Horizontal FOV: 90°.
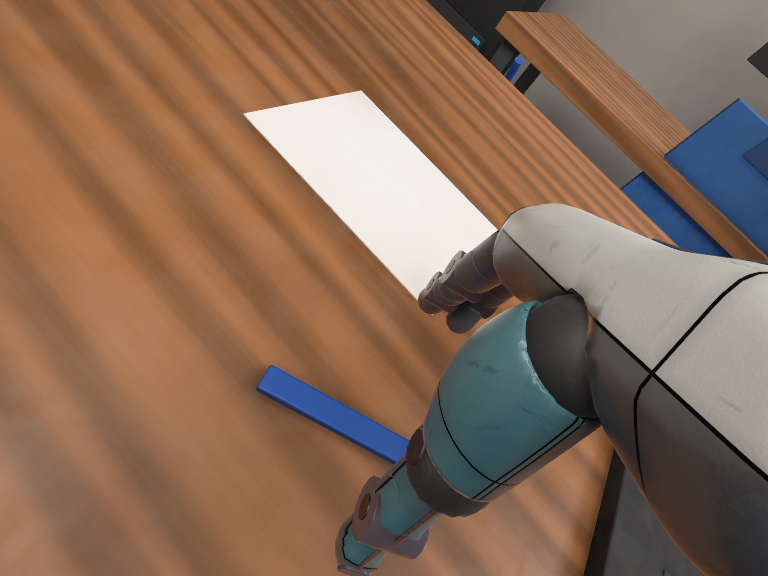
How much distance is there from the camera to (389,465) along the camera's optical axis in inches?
10.13

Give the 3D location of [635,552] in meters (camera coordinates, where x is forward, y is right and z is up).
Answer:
(0.292, 0.191, -0.201)

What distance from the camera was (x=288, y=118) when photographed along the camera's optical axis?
15.30 inches

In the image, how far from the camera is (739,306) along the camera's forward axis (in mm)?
63

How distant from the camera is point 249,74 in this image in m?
0.401

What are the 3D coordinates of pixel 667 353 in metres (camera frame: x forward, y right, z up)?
(0.068, 0.050, -0.012)

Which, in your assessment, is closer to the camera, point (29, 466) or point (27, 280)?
point (29, 466)

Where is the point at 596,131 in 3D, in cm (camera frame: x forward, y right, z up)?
(192.6, 106.7, 78.6)

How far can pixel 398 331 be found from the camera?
12.54 inches

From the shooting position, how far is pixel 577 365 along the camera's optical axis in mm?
84

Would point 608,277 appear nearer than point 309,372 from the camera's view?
Yes

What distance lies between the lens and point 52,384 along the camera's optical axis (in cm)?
19.8

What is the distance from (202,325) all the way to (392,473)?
0.555 ft

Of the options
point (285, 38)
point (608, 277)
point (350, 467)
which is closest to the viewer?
point (608, 277)

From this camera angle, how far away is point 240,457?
0.220 metres

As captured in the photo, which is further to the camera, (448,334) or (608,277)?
(448,334)

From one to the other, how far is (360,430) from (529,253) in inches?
7.06

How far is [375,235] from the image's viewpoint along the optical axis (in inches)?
14.17

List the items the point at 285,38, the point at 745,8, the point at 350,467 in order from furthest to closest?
1. the point at 745,8
2. the point at 285,38
3. the point at 350,467

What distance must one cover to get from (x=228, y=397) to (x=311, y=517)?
0.279ft

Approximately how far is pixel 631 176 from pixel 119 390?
90.33 inches

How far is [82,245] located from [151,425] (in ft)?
0.402
